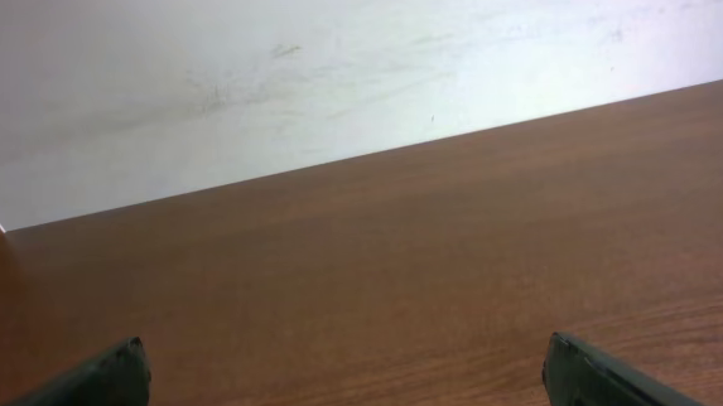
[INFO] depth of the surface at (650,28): 58 cm
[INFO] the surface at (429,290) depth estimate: 35 cm
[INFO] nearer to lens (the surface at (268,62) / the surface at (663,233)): the surface at (663,233)
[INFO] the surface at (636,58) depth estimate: 60 cm
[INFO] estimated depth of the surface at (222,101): 58 cm
